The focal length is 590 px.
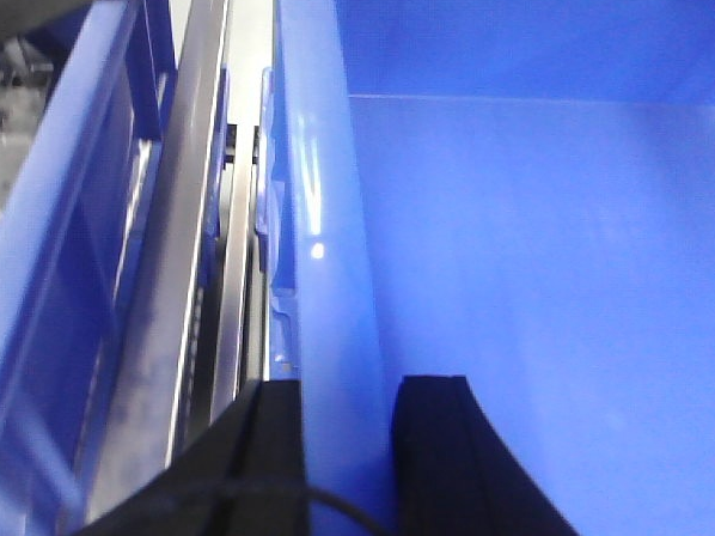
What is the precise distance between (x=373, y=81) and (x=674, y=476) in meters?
0.259

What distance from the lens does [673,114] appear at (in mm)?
380

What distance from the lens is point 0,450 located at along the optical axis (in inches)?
7.44

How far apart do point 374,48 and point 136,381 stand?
9.04 inches

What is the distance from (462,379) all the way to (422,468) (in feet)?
0.076

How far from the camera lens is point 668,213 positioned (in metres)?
0.349

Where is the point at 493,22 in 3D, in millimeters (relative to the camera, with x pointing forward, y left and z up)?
(319, -74, 135)

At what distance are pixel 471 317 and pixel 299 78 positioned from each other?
18.0 cm

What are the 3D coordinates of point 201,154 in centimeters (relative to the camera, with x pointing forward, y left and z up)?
(42.4, 11.4, 8.3)

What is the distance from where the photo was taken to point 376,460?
0.310 ft

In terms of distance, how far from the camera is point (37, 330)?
0.211 metres

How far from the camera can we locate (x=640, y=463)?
0.275 metres

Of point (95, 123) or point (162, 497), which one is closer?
point (162, 497)

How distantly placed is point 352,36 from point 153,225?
184 millimetres

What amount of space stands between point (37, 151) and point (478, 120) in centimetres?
24.5

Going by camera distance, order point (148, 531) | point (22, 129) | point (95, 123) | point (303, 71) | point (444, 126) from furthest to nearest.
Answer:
point (22, 129) → point (444, 126) → point (95, 123) → point (303, 71) → point (148, 531)

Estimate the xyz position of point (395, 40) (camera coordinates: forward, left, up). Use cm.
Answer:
(32.4, -2.1, 12.7)

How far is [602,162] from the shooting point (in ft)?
1.157

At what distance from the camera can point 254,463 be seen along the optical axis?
8.5cm

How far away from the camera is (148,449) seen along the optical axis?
1.017ft

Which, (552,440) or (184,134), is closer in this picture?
(552,440)

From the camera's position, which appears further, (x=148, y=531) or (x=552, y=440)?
(x=552, y=440)

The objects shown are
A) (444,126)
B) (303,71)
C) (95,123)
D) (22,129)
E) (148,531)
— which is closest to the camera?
(148,531)
